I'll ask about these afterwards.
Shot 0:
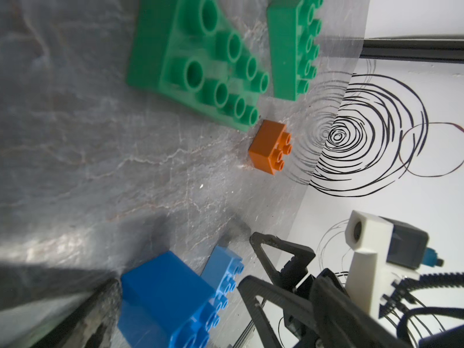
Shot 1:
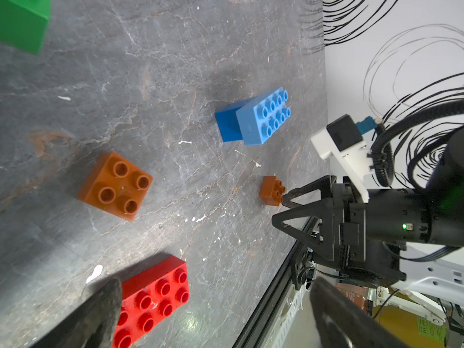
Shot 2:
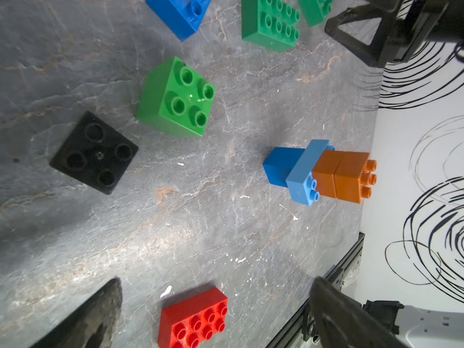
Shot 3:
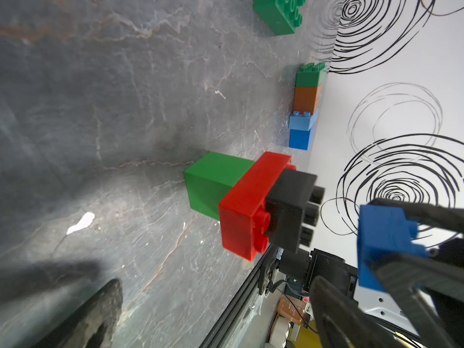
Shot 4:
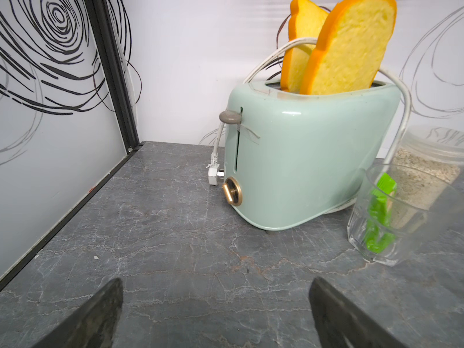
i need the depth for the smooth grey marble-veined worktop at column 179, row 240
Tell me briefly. I'd say 0.26 m.
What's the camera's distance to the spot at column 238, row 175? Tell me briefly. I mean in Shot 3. Roughly 0.12 m from the viewpoint.
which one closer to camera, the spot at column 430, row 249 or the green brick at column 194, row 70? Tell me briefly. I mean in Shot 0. The green brick at column 194, row 70 sits closer.
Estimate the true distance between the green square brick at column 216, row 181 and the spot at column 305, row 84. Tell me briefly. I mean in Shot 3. That's roughly 0.26 m.
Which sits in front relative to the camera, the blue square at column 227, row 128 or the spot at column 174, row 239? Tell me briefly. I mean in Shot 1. The spot at column 174, row 239, I think.
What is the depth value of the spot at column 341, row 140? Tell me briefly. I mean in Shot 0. Approximately 0.58 m.
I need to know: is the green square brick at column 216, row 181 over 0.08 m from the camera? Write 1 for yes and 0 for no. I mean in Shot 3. 1
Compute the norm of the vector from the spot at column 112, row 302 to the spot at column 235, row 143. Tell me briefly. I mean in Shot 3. Approximately 0.14 m.
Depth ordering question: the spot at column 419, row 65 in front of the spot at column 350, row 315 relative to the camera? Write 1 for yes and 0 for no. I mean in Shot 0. 0
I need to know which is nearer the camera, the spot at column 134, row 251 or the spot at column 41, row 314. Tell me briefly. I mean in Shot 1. The spot at column 41, row 314 sits closer.
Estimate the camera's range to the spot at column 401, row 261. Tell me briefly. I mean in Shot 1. I'd say 0.35 m.
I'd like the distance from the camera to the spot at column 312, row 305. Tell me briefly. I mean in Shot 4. Estimated at 0.10 m.
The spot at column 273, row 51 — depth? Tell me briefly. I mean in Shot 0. The depth is 0.14 m.
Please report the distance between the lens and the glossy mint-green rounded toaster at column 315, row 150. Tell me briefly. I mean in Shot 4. That's 0.21 m.
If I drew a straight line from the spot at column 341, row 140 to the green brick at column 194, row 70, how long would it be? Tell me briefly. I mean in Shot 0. Roughly 0.60 m in a straight line.
